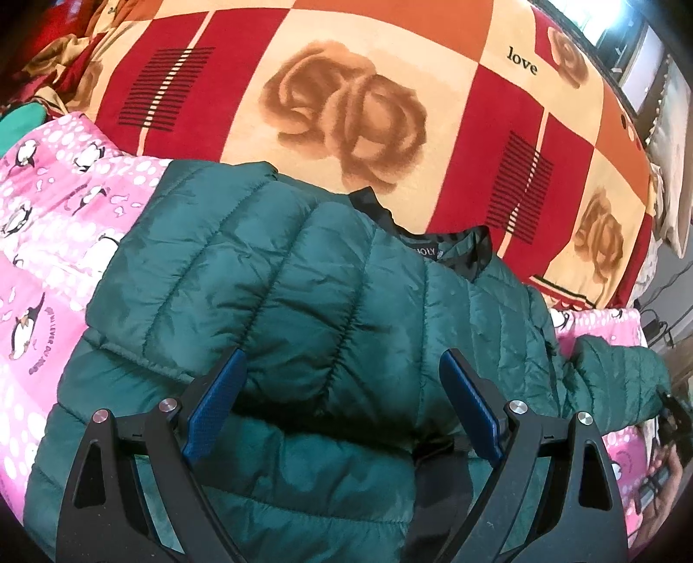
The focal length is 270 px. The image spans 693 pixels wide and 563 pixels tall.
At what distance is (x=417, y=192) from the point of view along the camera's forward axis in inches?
11.64

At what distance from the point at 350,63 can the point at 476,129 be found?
0.577 ft

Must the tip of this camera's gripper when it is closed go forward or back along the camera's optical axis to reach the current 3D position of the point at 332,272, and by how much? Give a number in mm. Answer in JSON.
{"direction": "forward", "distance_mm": 33}

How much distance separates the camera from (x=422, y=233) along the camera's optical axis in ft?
1.021

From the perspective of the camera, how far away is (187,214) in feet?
0.473

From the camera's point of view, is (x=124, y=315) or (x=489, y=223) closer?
(x=124, y=315)

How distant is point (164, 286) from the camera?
12.1 centimetres

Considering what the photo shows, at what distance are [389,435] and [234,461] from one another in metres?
0.084

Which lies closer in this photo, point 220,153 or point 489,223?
point 220,153

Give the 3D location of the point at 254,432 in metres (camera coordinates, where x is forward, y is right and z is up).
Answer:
(0.109, -0.042, -0.071)

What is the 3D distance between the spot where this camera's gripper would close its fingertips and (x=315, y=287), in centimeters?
4.2

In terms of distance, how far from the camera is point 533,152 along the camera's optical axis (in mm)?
277

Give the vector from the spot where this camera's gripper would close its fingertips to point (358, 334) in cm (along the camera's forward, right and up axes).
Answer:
(1.4, 0.9, 0.7)

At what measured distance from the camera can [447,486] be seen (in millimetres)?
117

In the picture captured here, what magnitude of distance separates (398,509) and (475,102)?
1.349 ft

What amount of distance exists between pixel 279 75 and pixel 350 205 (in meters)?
0.190

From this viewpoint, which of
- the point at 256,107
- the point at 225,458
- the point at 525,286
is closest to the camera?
the point at 225,458

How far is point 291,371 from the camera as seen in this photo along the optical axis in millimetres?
120

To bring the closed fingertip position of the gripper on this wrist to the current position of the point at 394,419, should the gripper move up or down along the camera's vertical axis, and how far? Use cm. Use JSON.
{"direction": "down", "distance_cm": 3.7}

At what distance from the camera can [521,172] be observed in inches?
11.34

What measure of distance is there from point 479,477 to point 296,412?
136 millimetres

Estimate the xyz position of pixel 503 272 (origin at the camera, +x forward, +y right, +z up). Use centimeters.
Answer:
(29.0, 19.8, 1.5)

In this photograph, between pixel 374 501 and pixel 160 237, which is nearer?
pixel 374 501

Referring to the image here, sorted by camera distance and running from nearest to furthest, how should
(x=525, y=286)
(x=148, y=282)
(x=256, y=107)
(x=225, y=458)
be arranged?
(x=225, y=458)
(x=148, y=282)
(x=256, y=107)
(x=525, y=286)

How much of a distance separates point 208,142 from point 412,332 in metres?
0.304

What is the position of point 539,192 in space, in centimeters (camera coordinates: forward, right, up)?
(30.0, 28.8, 13.4)

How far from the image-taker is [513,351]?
0.691 ft
